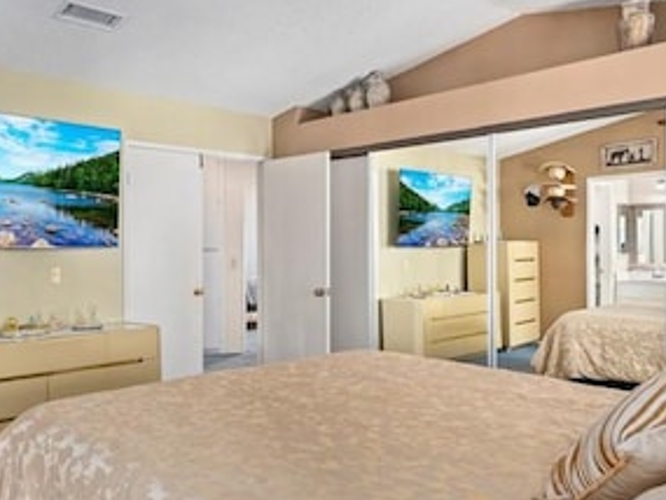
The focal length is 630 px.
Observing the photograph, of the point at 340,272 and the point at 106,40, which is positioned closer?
the point at 106,40

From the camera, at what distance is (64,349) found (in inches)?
142

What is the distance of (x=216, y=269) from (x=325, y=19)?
143 inches

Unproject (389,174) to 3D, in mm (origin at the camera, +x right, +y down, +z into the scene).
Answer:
(360, -567, 4948)

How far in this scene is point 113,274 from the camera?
14.4 feet

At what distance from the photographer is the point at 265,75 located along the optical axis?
4756 mm

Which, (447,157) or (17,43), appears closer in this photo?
(17,43)

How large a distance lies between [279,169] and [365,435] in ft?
12.6

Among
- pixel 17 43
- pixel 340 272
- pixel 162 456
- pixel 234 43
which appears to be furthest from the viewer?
pixel 340 272

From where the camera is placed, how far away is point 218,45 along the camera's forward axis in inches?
163

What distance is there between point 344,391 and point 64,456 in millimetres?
1066

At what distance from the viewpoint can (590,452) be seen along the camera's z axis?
1350 millimetres

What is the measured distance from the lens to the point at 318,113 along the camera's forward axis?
557 cm

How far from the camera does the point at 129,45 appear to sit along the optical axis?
385 centimetres

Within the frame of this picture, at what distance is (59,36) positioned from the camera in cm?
356

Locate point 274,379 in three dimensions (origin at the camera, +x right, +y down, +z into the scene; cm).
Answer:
(-25, 51, 250)

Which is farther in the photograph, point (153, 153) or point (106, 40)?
point (153, 153)

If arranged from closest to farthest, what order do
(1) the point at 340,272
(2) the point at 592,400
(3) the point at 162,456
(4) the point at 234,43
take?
(3) the point at 162,456 < (2) the point at 592,400 < (4) the point at 234,43 < (1) the point at 340,272

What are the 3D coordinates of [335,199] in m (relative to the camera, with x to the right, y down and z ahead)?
(-0.03, -0.40, 5.25)

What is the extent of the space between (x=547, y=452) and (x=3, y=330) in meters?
3.14

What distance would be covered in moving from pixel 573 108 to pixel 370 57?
55.5 inches

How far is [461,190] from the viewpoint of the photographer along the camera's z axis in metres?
4.67

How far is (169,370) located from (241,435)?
3289mm
